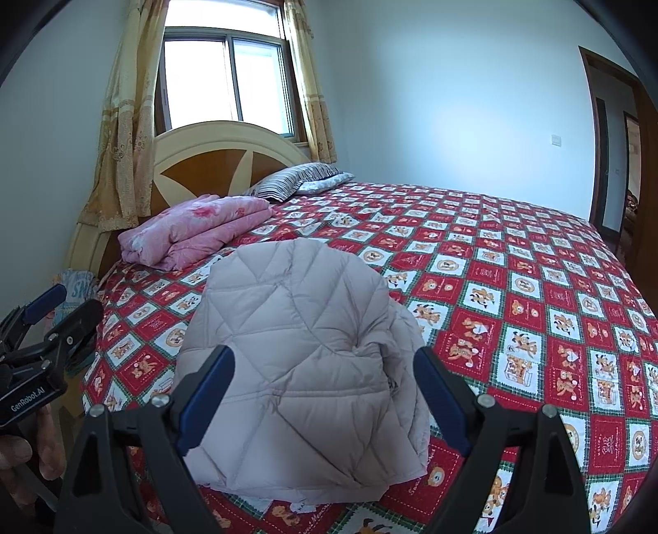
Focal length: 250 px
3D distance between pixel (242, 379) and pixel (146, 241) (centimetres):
67.7
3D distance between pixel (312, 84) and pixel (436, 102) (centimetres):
107.5
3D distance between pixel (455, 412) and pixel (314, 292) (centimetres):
22.2
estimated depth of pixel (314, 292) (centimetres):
28.3
